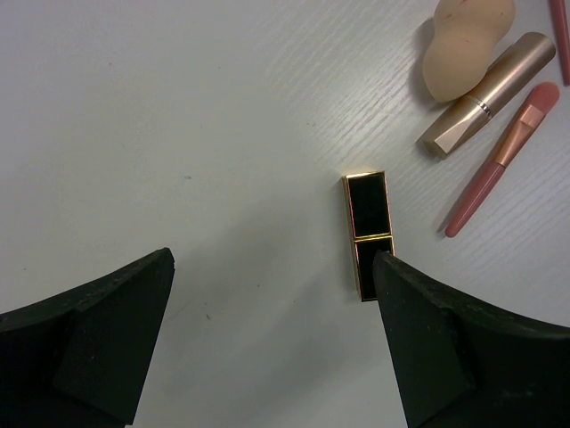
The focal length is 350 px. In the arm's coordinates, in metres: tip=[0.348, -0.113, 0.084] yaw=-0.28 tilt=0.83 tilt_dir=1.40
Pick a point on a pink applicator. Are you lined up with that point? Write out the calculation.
Pink applicator: at (543, 97)
Where the gripper would land if lowered vertically: (291, 238)
Error right in the picture ≈ 0.149 m
Error up in the picture ≈ 0.082 m
Picture right, in the arm's axes = (cos(yaw), sin(yaw)) = (cos(-0.28), sin(-0.28)) = (0.961, -0.276)
Picture up, in the arm's axes = (-sin(yaw), cos(yaw)) = (0.276, 0.961)
Move = error right · picture right + error up · picture up = 0.149 · (0.961, -0.276) + 0.082 · (0.276, 0.961) = (0.166, 0.038) m
Goal = tip + move = (0.348, -0.113) + (0.166, 0.038) = (0.514, -0.075) m
Distance to move = √(0.166² + 0.038²) = 0.170 m
Lined up (within 0.02 m)? 0.170 ≥ 0.02, so no
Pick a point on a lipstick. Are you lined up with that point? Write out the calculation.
Lipstick: at (533, 51)
Where the gripper would land if lowered vertically: (291, 238)
Error right in the picture ≈ 0.134 m
Error up in the picture ≈ 0.103 m
Picture right, in the arm's axes = (cos(yaw), sin(yaw)) = (cos(-0.28), sin(-0.28)) = (0.961, -0.276)
Picture up, in the arm's axes = (-sin(yaw), cos(yaw)) = (0.276, 0.961)
Move = error right · picture right + error up · picture up = 0.134 · (0.961, -0.276) + 0.103 · (0.276, 0.961) = (0.157, 0.062) m
Goal = tip + move = (0.348, -0.113) + (0.157, 0.062) = (0.505, -0.051) m
Distance to move = √(0.157² + 0.062²) = 0.169 m
Lined up (within 0.02 m)? 0.169 ≥ 0.02, so no
